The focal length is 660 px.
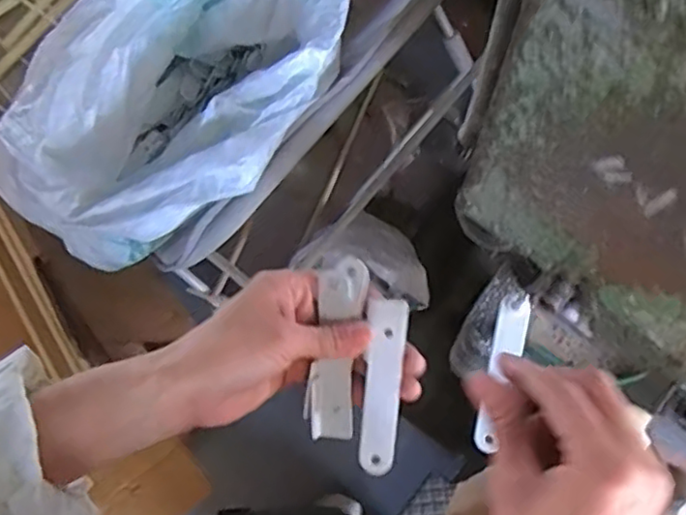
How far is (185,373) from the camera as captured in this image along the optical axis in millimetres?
343

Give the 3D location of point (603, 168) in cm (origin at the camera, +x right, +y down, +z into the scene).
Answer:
(5.4, -1.8, 13.6)

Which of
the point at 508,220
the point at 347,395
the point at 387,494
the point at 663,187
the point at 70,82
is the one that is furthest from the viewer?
the point at 387,494

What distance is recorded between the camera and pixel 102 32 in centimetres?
59.3

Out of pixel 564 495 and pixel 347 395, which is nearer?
pixel 564 495

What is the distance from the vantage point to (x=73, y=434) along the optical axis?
13.70 inches

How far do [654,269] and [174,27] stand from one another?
58.4 cm

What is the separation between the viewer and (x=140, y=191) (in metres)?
0.566

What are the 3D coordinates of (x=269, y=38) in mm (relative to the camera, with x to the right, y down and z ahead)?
(-70, -210, 628)

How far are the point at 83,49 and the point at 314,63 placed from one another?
0.685 feet

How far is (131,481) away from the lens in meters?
1.202

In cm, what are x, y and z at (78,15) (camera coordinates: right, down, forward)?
(-23.4, -21.4, 58.4)

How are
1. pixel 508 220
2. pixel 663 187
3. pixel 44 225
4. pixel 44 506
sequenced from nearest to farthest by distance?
pixel 663 187, pixel 508 220, pixel 44 506, pixel 44 225

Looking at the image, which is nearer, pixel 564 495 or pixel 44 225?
pixel 564 495

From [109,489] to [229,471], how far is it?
0.709 feet

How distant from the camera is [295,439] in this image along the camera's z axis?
4.218ft

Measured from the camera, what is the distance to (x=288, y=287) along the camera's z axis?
14.73 inches

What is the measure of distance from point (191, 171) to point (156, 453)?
821mm

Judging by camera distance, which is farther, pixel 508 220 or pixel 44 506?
pixel 44 506

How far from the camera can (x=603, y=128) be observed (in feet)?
0.410

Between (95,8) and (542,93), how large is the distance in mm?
555

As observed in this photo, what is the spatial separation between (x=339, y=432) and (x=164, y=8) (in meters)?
0.437

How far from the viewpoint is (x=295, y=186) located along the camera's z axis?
1341 millimetres
